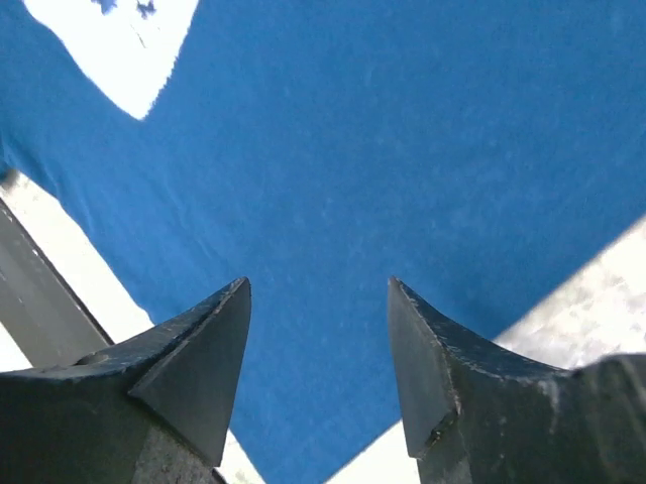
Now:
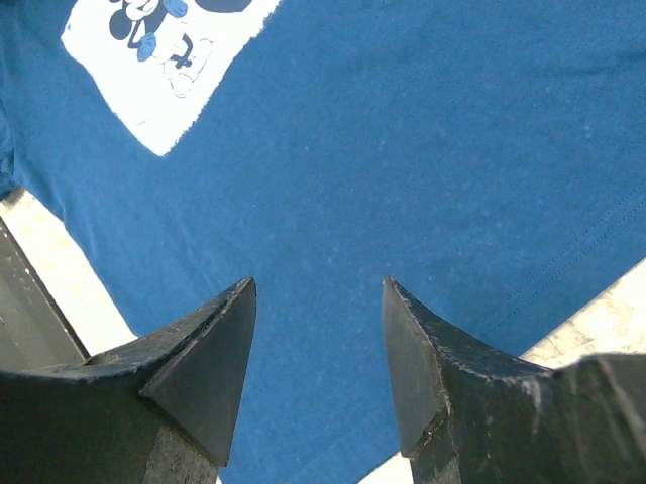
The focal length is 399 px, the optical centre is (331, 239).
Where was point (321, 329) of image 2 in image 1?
[322, 288]
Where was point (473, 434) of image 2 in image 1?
on the gripper
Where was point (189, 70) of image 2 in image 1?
[156, 19]
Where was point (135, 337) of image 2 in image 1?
[142, 309]
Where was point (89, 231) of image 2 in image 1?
[84, 207]
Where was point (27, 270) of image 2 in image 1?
[35, 252]
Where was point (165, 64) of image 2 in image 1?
[131, 16]
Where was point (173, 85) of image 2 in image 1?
[141, 39]
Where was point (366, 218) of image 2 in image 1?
[359, 164]
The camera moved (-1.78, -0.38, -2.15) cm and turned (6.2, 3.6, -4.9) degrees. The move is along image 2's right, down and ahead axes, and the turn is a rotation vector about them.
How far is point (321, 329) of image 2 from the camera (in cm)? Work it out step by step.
Match in image 1: (322, 288)
Lens distortion: small
Without the rotation = (322, 288) rotated by (-6.2, -3.6, 4.9) degrees = (290, 331)
Disparity in x = 290 - 321 = -31 px
Pixels from centre = 290 - 331 = -41 px
Depth = (focal length × move right - pixels from centre × move ahead) / disparity = (399 × (-1.78) - (-41) × (-2.15)) / (-31) = (-710.22 - 88.15) / (-31) = -798.37 / (-31) = 25.8 cm
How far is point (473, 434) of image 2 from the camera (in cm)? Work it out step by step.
Match in image 1: it moves with the camera, so can't triangulate
Estimated depth ≈ 5.8 cm
